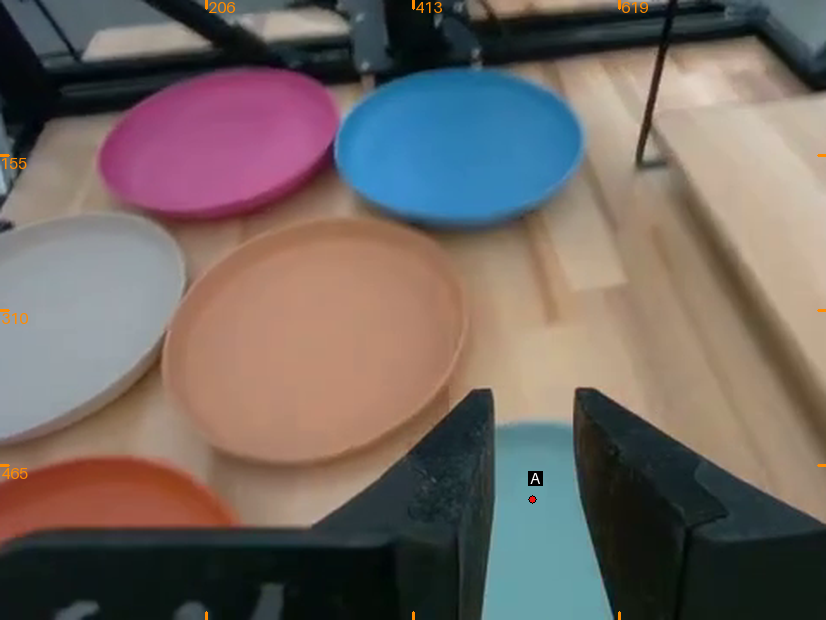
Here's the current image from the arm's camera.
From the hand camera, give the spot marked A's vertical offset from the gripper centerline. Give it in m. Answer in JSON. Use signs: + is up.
{"up_m": -0.141}

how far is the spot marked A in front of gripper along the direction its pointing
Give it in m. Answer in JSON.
{"estimate_m": 0.147}

